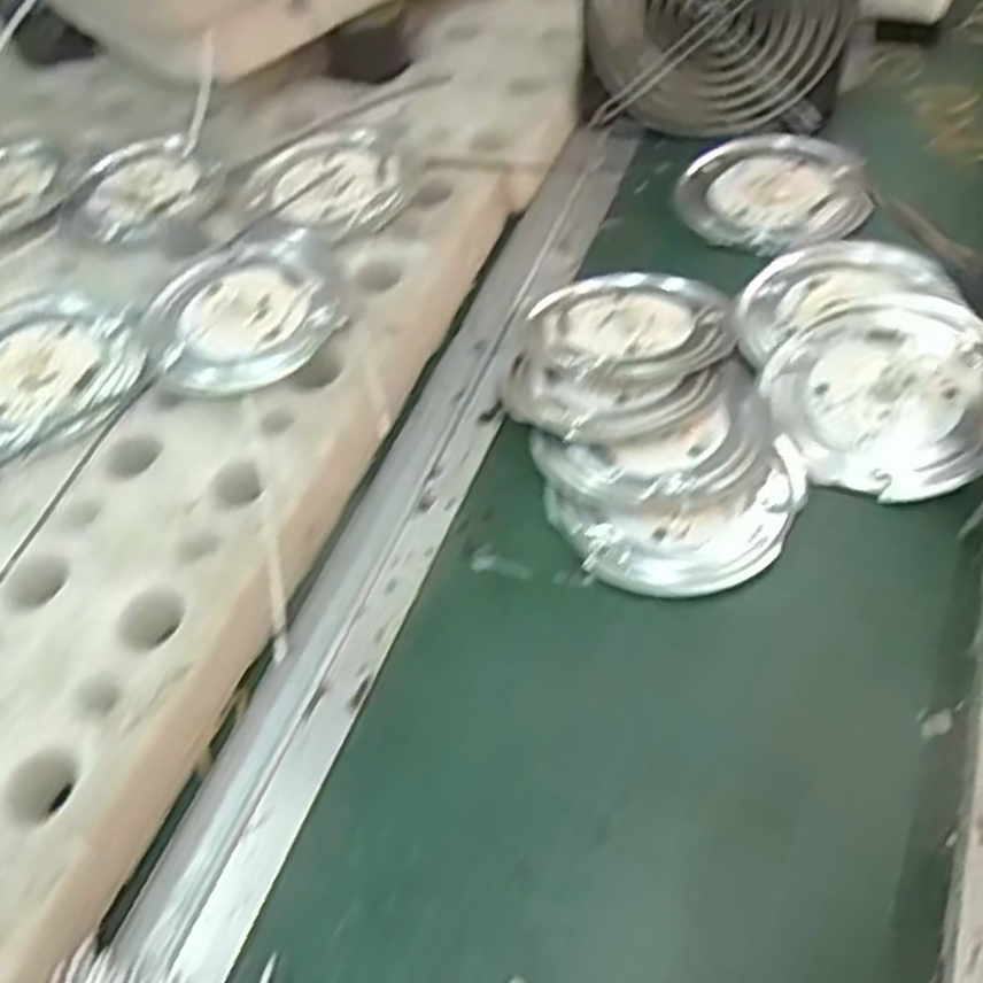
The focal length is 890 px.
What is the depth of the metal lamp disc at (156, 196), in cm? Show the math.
Edges: (72, 220), (224, 166)
True size ~ 9.5 cm
Size in the image = sqrt((224 - 72)**2 + (220 - 166)**2) = 161 px
Depth = focal length * true size / size in the image = 890 * 9.5 / 161 = 52.5 cm
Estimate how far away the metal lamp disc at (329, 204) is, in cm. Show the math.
Edges: (240, 208), (412, 165)
True size ~ 10.1 cm
Size in the image = sqrt((412 - 240)**2 + (208 - 165)**2) = 177 px
Depth = focal length * true size / size in the image = 890 * 10.1 / 177 = 50.8 cm
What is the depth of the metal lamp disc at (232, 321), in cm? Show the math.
Edges: (153, 368), (339, 265)
True size ~ 10.6 cm
Size in the image = sqrt((339 - 153)**2 + (368 - 265)**2) = 213 px
Depth = focal length * true size / size in the image = 890 * 10.6 / 213 = 44.3 cm
